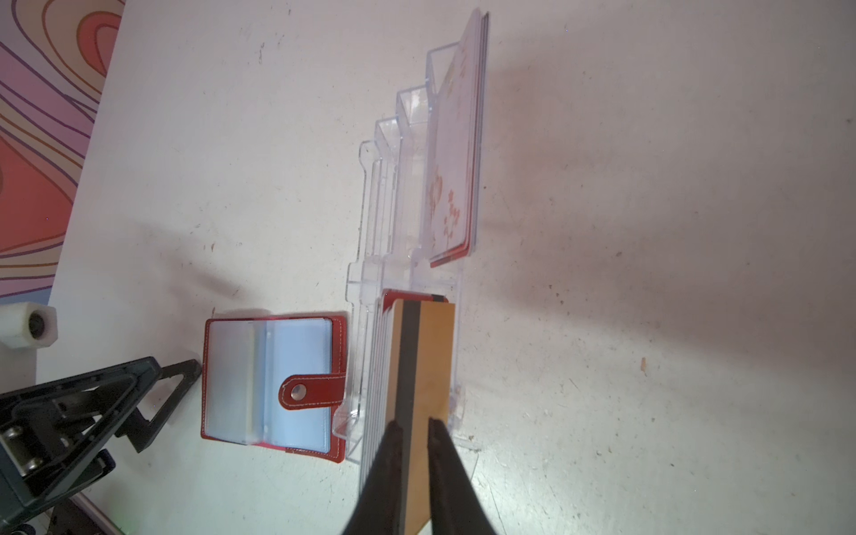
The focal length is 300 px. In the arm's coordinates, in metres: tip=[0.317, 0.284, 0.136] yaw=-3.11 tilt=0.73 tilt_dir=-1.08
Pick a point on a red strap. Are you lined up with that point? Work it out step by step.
Red strap: pixel (325, 387)
Spot straight below the gripper: (472, 374)
Offset right in the image ≈ -0.099 m
Offset up in the image ≈ -0.008 m
Image right, in the arm's axes = (cos(yaw), sin(yaw)) = (cos(-3.11), sin(-3.11)) = (-1.000, -0.032)
Image up, in the arm's axes = (-sin(yaw), cos(yaw)) = (0.032, -1.000)
Move = offset right × image right + offset up × image up = -0.099 × (-1.000, -0.032) + (-0.008) × (0.032, -1.000) = (0.099, 0.011) m
Goal = tip + move = (0.317, 0.284) + (0.099, 0.011) = (0.416, 0.295) m
Length of the move = √(0.099² + 0.011²) = 0.100 m
Lined up (within 0.02 m)? 0.100 ≥ 0.02, so no
